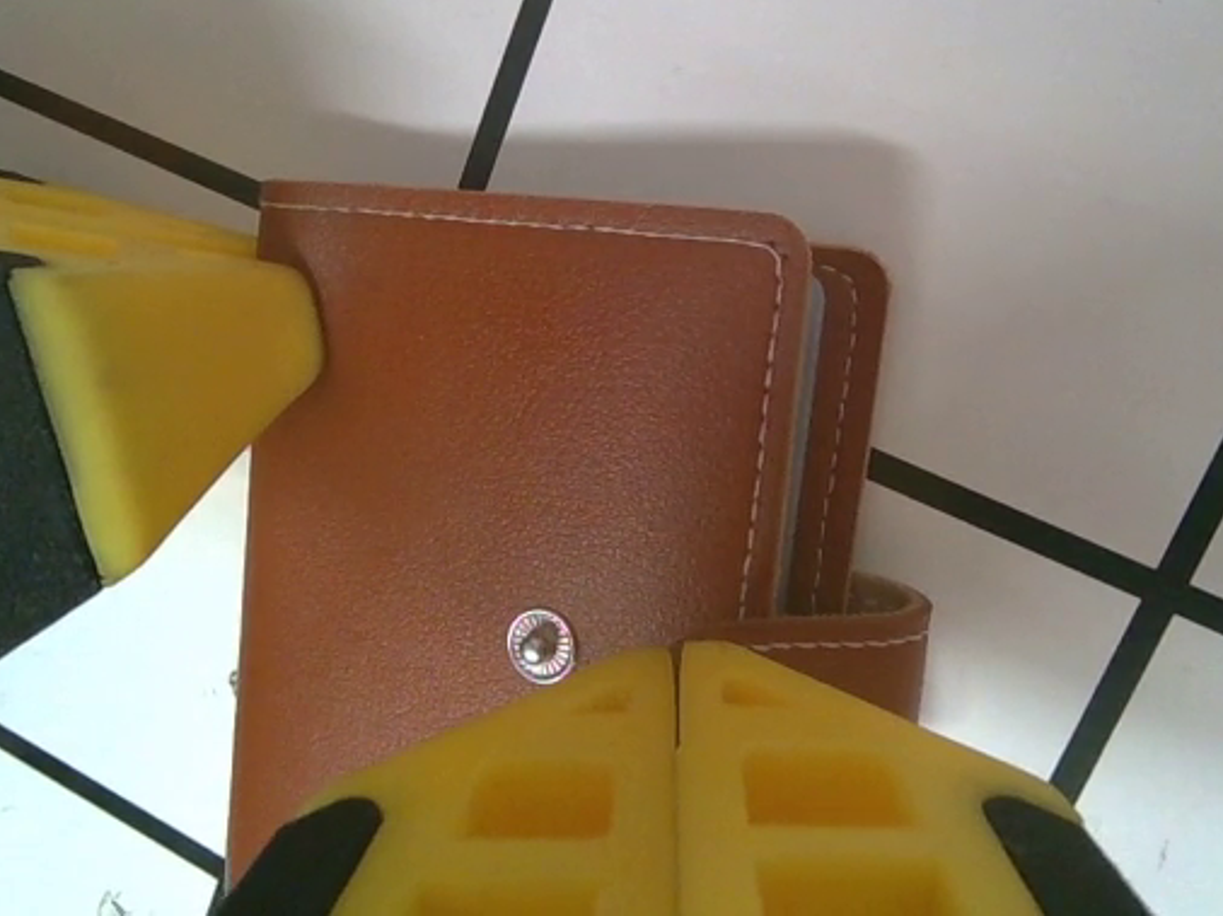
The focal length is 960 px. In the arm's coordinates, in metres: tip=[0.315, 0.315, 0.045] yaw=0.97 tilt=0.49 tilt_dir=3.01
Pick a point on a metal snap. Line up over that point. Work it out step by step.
Metal snap: at (537, 641)
Going straight down, the gripper lands at: (734, 601)
Error right in the picture: about -0.020 m
Error up in the picture: about 0.001 m
Picture right, in the arm's axes = (cos(yaw), sin(yaw)) = (cos(0.97), sin(0.97)) = (0.565, 0.825)
Picture up, in the arm's axes = (-sin(yaw), cos(yaw)) = (-0.825, 0.565)
Move = error right * picture right + error up * picture up = -0.020 * (0.565, 0.825) + 0.001 * (-0.825, 0.565) = (-0.012, -0.016) m
New position = tip + move = (0.315, 0.315) + (-0.012, -0.016) = (0.303, 0.299) m
Length of the move = sqrt((-0.012)^2 + (-0.016)^2) = 0.02000 m
Lined up to begin with (within 0.02 m)? 0.02000 >= 0.02, so no
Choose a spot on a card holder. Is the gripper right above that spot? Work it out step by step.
Card holder: at (513, 458)
Going straight down, the gripper lands at: (734, 601)
Error right in the picture: about -0.022 m
Error up in the picture: about 0.021 m
Picture right, in the arm's axes = (cos(yaw), sin(yaw)) = (cos(0.97), sin(0.97)) = (0.565, 0.825)
Picture up, in the arm's axes = (-sin(yaw), cos(yaw)) = (-0.825, 0.565)
Move = error right * picture right + error up * picture up = -0.022 * (0.565, 0.825) + 0.021 * (-0.825, 0.565) = (-0.030, -0.006) m
New position = tip + move = (0.315, 0.315) + (-0.030, -0.006) = (0.285, 0.309) m
Length of the move = sqrt((-0.030)^2 + (-0.006)^2) = 0.031 m
Lined up (within 0.02 m)? 0.031 >= 0.02, so no
